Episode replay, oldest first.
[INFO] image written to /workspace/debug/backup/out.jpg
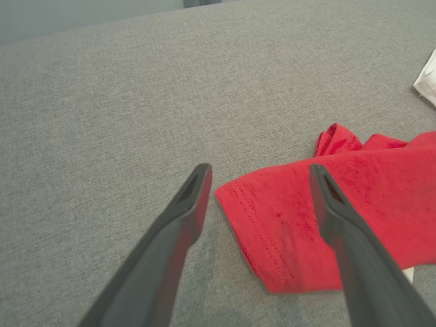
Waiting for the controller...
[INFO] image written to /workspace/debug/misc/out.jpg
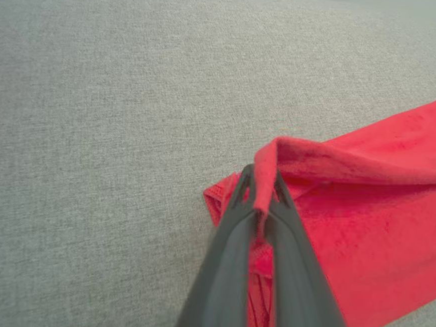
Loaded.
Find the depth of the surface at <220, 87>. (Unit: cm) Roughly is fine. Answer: 21 centimetres
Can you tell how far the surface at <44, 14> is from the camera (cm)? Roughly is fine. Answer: 23 centimetres
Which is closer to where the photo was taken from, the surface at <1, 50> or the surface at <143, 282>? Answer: the surface at <143, 282>
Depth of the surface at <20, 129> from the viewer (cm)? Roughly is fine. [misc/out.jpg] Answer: 17 centimetres
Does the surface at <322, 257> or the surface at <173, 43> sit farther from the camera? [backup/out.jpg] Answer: the surface at <173, 43>
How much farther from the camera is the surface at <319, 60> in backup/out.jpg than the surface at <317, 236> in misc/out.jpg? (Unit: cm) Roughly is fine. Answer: 9 centimetres
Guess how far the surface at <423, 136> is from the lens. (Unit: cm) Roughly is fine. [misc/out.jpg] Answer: 21 centimetres
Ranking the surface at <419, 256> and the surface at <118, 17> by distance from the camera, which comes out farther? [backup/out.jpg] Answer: the surface at <118, 17>
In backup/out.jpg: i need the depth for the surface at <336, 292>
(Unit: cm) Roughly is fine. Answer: 15 centimetres
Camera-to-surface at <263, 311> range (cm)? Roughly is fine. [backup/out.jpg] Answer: 15 centimetres
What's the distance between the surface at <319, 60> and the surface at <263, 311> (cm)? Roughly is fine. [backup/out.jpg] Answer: 25 centimetres
